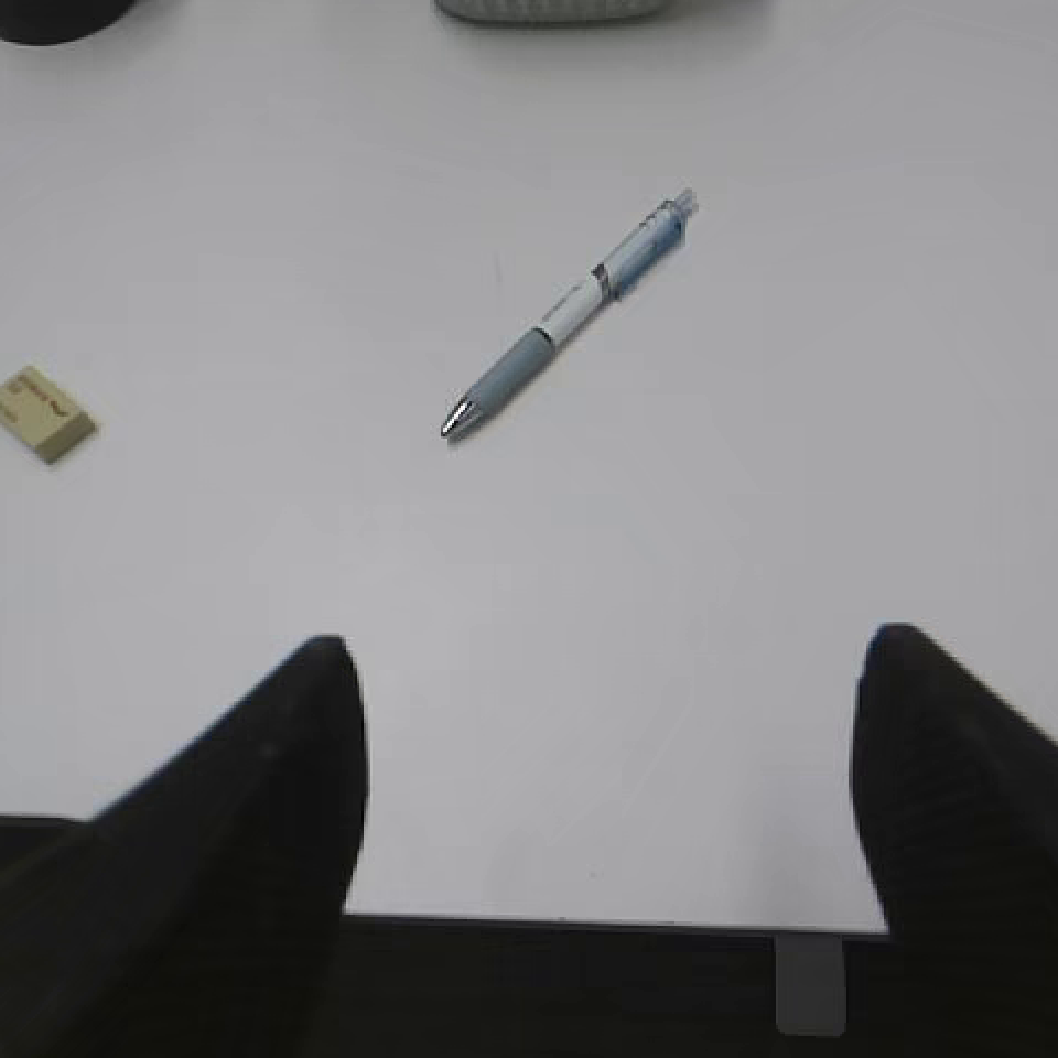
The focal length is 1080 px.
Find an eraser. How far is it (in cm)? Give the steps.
Pixel: (40, 411)
Edges: (7, 382), (74, 449)
Span in pixels = √((74 - 7)² + (449 - 382)²) = 95 px
True span ≈ 3.4 cm
Depth = focal length × true span / span in pixels = 1080 × 3.4 / 95 = 38.7 cm
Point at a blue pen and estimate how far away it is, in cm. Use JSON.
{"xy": [571, 311], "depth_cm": 39.8}
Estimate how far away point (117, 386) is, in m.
0.394
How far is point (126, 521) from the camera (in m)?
0.368
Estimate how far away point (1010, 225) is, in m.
0.426
